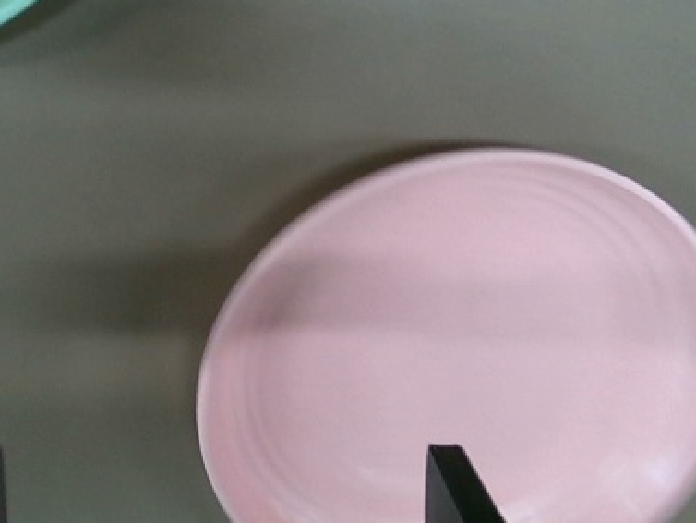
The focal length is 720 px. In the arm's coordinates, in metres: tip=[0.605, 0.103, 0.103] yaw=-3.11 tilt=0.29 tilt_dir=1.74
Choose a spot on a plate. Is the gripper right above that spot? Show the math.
Plate: pixel (508, 304)
Going straight down, the gripper lands at: (221, 256)
Offset right in the image ≈ 0.107 m
Offset up in the image ≈ -0.021 m
Image right, in the arm's axes = (cos(yaw), sin(yaw)) = (cos(-3.11), sin(-3.11)) = (-1.000, -0.032)
Image up, in the arm's axes = (-sin(yaw), cos(yaw)) = (0.032, -1.000)
Move = offset right × image right + offset up × image up = 0.107 × (-1.000, -0.032) + (-0.021) × (0.032, -1.000) = (-0.108, 0.018) m
New position = tip + move = (0.605, 0.103) + (-0.108, 0.018) = (0.497, 0.121) m
Distance to move = √((-0.108)² + 0.018²) = 0.109 m
Lined up (within 0.02 m)? 0.109 ≥ 0.02, so no
